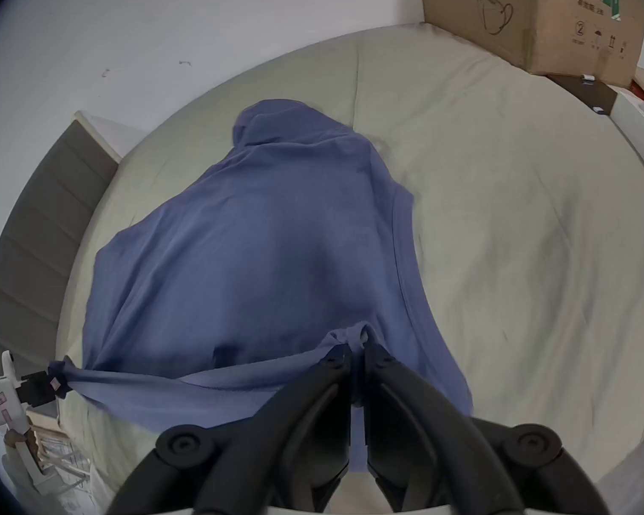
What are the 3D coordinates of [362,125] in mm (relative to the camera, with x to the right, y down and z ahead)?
(53, -186, 303)

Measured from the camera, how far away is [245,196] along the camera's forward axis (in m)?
0.30

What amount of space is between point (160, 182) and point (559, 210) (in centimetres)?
68.8

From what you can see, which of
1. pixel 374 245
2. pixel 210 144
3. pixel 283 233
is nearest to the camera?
pixel 374 245

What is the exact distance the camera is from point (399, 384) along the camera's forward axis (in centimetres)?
7.0

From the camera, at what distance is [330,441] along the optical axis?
6.9cm

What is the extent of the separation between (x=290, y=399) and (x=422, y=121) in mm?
338

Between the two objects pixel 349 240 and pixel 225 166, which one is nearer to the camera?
pixel 349 240

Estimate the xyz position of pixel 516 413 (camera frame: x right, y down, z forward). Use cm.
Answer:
(13.8, 12.0, 11.3)

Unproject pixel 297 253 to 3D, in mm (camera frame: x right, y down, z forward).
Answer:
(-24, -4, 237)

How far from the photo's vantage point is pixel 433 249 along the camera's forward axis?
0.637ft

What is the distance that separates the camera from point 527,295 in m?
0.15

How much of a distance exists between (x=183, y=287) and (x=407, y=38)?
0.79 m

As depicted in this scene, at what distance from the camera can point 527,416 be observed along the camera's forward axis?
108 millimetres

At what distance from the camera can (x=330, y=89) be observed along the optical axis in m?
0.39

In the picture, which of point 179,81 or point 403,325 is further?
point 179,81

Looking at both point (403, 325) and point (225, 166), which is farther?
point (225, 166)

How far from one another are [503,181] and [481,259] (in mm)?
102

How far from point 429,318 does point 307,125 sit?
0.978 feet

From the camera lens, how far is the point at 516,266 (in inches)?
6.30

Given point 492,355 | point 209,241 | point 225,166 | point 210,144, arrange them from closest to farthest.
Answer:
point 492,355 < point 209,241 < point 225,166 < point 210,144

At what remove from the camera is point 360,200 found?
0.24m

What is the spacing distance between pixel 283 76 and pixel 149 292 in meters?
0.58
